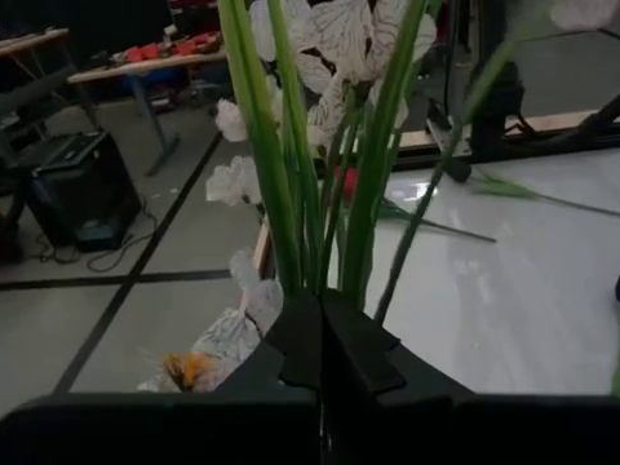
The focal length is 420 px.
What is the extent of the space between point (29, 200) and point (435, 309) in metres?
2.559

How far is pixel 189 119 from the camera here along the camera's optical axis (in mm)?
4223

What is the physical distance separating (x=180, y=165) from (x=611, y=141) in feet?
9.826

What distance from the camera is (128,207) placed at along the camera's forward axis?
8.540ft

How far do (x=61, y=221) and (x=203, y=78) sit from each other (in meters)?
2.517

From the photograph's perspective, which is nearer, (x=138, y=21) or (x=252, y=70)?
(x=252, y=70)

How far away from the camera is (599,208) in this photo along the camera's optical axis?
61.1 centimetres

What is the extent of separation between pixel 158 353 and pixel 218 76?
3.050 meters

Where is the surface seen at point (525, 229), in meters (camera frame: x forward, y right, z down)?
(0.599, 0.301, -0.004)

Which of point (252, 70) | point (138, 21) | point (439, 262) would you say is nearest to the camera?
point (252, 70)

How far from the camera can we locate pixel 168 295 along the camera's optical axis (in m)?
1.998

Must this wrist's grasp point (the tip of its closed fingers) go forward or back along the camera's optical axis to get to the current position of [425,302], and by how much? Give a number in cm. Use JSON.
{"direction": "forward", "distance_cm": 40.2}

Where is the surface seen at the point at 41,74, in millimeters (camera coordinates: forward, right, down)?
(3453, -2296, -1355)

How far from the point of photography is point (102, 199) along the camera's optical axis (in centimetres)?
232.8

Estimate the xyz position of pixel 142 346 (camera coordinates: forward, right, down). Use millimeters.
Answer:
(1744, -716, 489)

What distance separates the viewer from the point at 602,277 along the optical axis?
1.654ft

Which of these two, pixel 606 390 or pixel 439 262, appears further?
pixel 439 262

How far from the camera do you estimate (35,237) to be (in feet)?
8.774

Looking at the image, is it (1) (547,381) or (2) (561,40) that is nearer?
(1) (547,381)

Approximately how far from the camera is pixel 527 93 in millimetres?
3210

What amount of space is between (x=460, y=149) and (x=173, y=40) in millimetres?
2866

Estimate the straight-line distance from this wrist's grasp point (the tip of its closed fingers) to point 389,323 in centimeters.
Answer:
40.2

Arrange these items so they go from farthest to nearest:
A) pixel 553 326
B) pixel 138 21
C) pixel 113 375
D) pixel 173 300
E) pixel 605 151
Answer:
pixel 138 21
pixel 173 300
pixel 113 375
pixel 605 151
pixel 553 326

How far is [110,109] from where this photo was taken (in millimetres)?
4885

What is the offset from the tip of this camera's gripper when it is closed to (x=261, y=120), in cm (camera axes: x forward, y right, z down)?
(0.2, -1.8, -5.0)

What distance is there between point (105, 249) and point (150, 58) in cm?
140.9

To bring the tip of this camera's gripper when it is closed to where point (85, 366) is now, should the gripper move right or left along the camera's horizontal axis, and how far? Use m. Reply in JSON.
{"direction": "left", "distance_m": 0.947}
